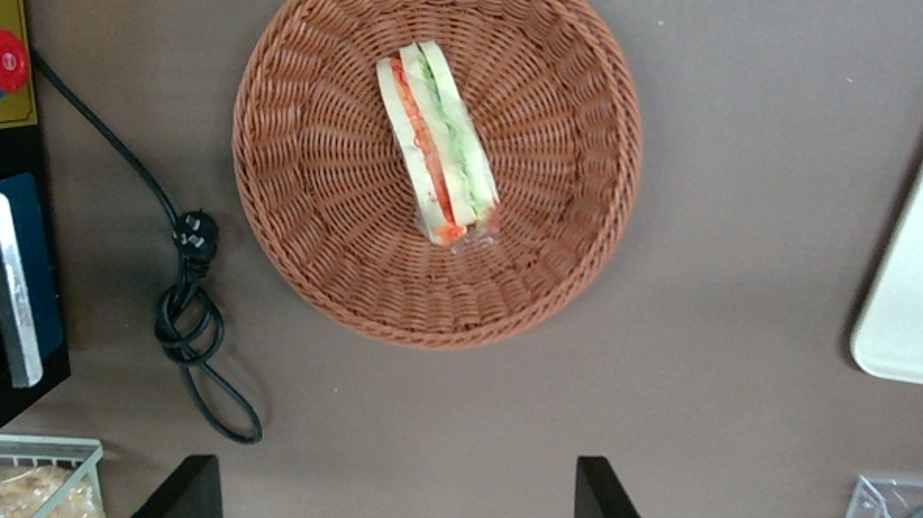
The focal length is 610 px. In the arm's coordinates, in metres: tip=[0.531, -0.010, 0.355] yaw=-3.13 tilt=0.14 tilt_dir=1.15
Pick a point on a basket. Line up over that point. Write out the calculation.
Basket: at (539, 67)
Going straight down, the gripper lands at: (448, 244)
Offset right in the image: about 0.063 m
Offset up in the image: about 0.110 m
Image right, in the arm's axes = (cos(yaw), sin(yaw)) = (cos(-3.13), sin(-3.13)) = (-1.000, -0.012)
Image up, in the arm's axes = (-sin(yaw), cos(yaw)) = (0.012, -1.000)
Move = offset right * image right + offset up * image up = 0.063 * (-1.000, -0.012) + 0.110 * (0.012, -1.000) = (-0.062, -0.111) m
Target = tip + move = (0.531, -0.010) + (-0.062, -0.111) = (0.469, -0.121) m
Length of the move = sqrt((-0.062)^2 + (-0.111)^2) = 0.127 m
Lined up before moving (within 0.02 m)? 0.127 >= 0.02, so no
